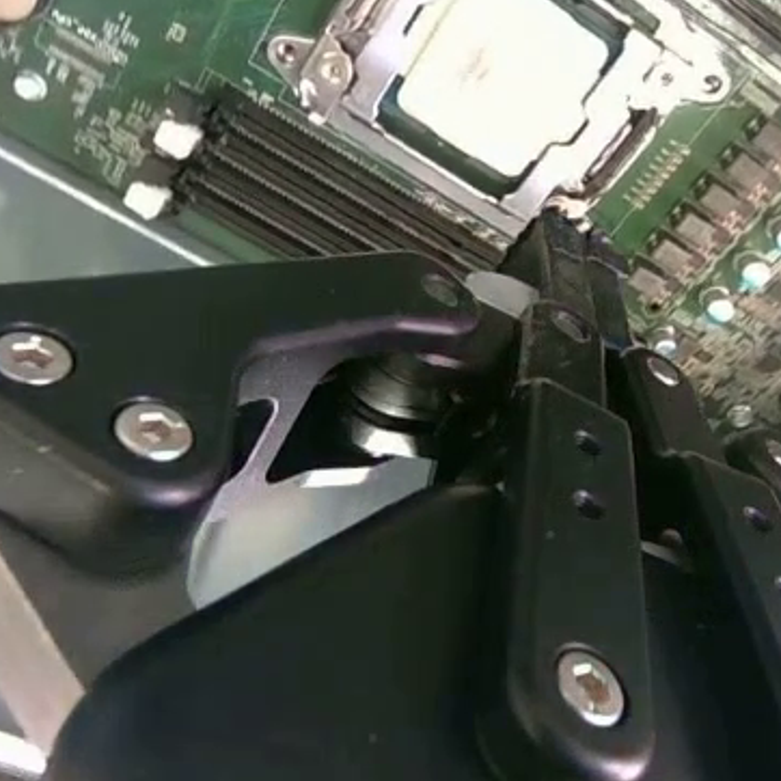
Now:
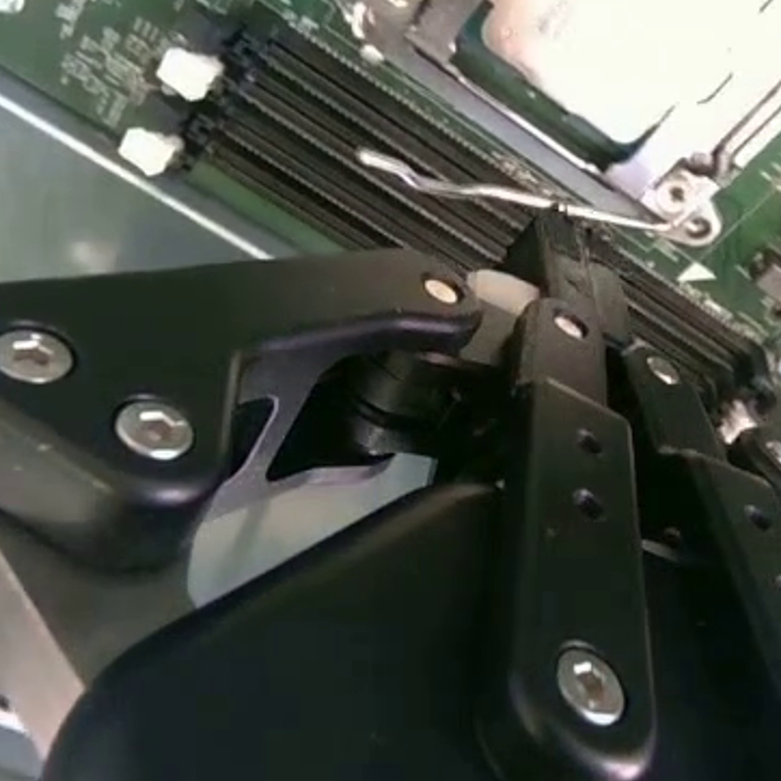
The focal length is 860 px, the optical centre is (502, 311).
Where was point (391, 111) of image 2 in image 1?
[333, 161]
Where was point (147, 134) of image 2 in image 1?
[145, 187]
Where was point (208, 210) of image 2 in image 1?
[192, 246]
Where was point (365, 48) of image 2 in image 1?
[311, 114]
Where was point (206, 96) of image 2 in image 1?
[190, 155]
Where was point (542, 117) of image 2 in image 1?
[449, 160]
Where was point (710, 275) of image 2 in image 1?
hidden
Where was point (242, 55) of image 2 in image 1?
[217, 123]
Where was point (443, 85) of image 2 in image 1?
[371, 139]
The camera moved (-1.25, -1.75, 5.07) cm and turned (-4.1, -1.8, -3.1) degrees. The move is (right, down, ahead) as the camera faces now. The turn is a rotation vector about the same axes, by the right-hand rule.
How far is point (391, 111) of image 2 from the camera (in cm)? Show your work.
Match in image 1: (333, 161)
Lens distortion: small
Corrected for the turn = (333, 161) rotated by (4.1, 1.8, 3.1) degrees = (369, 89)
Parallax in x = 369 - 391 = -22 px
Pixels from centre = 369 - 502 = -133 px
Depth = (focal length · move right - pixels from centre · move ahead) / parallax = (860 · (-1.25) - (-133) · 5.07) / (-22) = (-1075 - (-674.31)) / (-22) = -400.69 / (-22) = 18.2 cm
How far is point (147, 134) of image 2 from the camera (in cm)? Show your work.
Match in image 1: (145, 187)
Lens distortion: small
Corrected for the turn = (145, 187) rotated by (4.1, 1.8, 3.1) degrees = (180, 107)
Parallax in x = 180 - 147 = 33 px
Pixels from centre = 180 - 502 = -322 px
Depth = (focal length · move right - pixels from centre · move ahead) / parallax = (860 · (-1.25) - (-322) · 5.07) / 33 = (-1075 - (-1632.54)) / 33 = 557.54 / 33 = 16.9 cm
